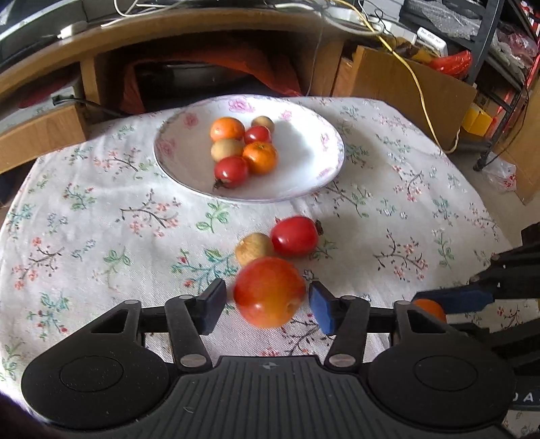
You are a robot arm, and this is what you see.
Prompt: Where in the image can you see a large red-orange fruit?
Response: (270, 292)

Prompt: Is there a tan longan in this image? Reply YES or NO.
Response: YES.

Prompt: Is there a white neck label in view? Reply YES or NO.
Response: NO.

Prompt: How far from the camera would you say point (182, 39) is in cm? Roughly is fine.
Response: 33 cm.

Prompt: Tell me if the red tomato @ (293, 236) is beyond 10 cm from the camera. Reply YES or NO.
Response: YES.

